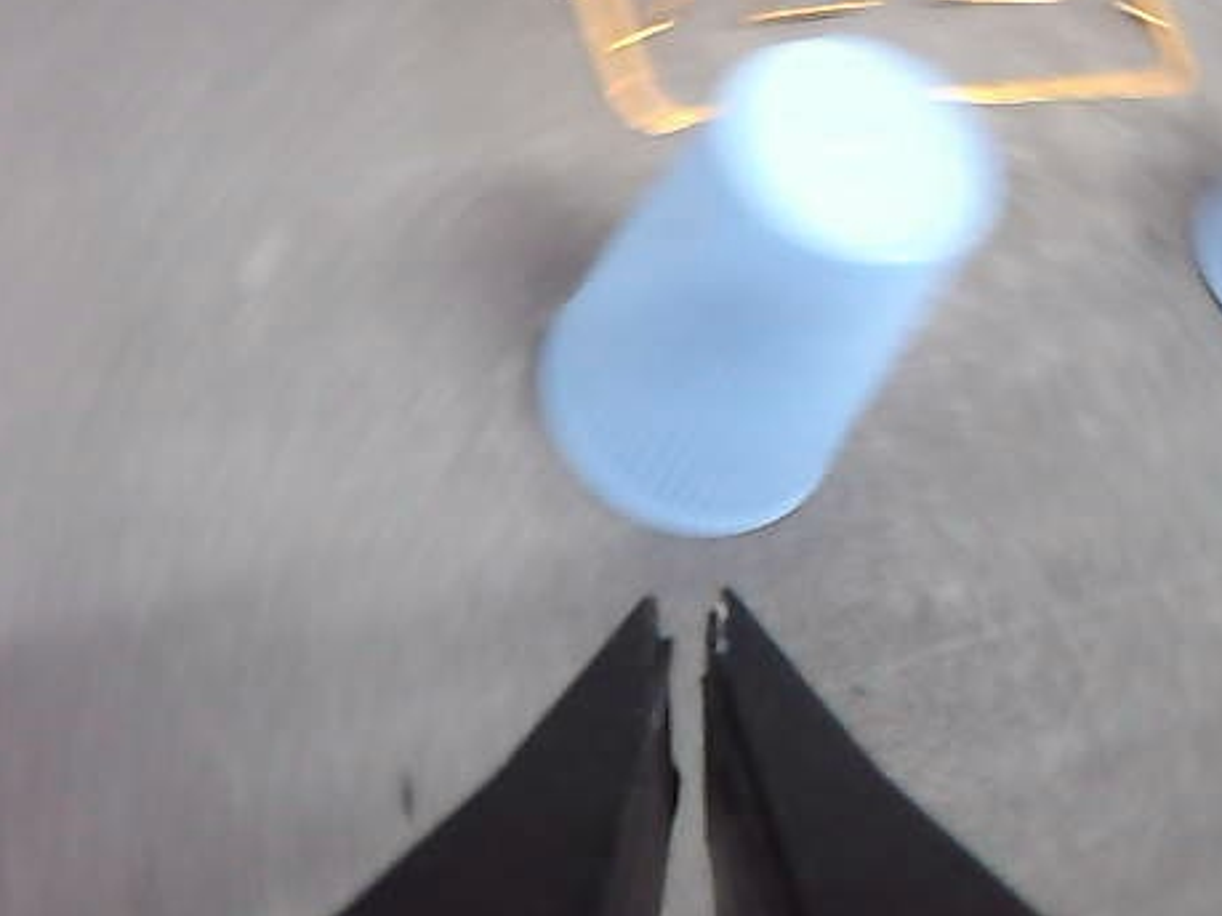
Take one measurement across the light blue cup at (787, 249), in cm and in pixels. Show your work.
Real size ≈ 13.1 cm
Edges: (615, 508), (912, 63)
Size in the image = √((912 − 615)² + (508 − 63)²) = 535 px
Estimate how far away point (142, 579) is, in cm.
26.7
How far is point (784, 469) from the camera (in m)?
0.30
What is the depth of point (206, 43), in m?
0.34
